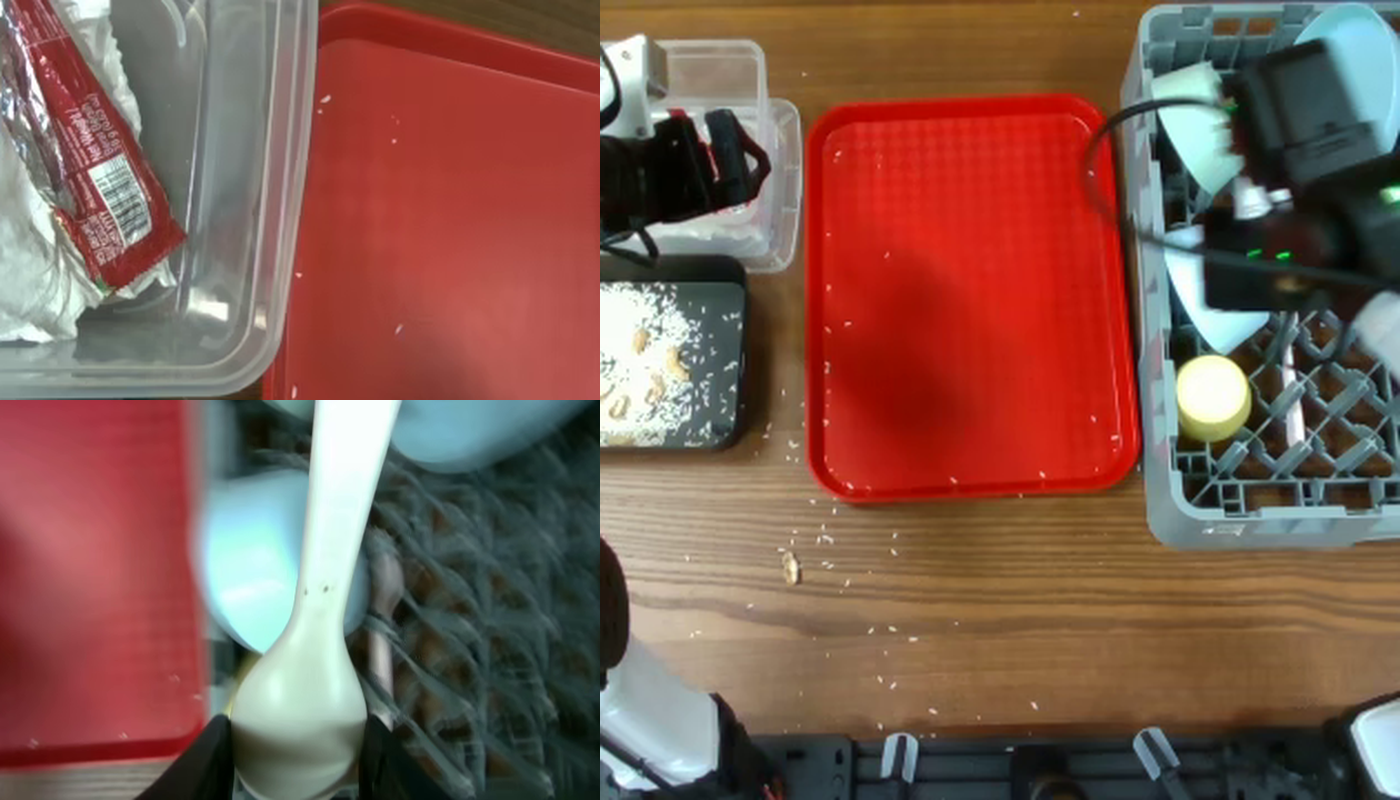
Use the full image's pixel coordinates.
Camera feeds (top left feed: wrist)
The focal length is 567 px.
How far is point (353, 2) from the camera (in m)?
0.28
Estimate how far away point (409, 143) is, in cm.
30.0
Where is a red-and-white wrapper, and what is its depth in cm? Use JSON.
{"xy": [82, 145], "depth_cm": 19.9}
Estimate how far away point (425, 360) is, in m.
0.30
